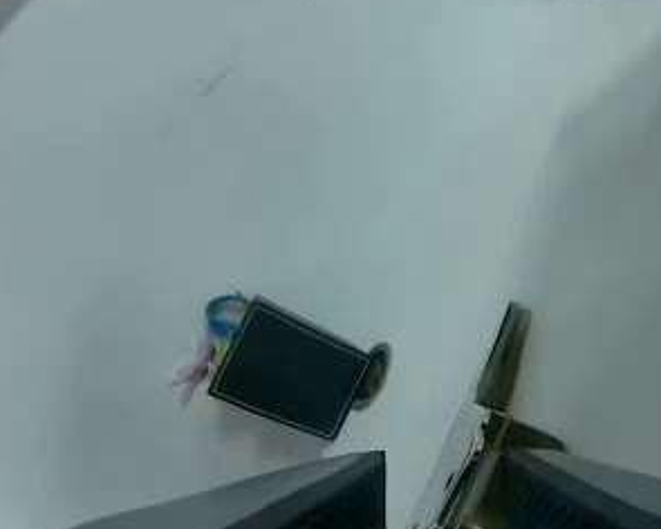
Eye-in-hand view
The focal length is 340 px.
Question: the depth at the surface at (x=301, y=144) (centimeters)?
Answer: 39.7 centimeters

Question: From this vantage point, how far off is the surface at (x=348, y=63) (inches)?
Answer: 16.3 inches

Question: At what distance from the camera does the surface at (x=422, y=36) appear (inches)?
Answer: 17.3 inches

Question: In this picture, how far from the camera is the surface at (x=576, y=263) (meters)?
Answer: 0.155 meters

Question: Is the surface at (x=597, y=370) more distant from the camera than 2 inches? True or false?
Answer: true

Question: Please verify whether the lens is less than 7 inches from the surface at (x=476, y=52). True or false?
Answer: false

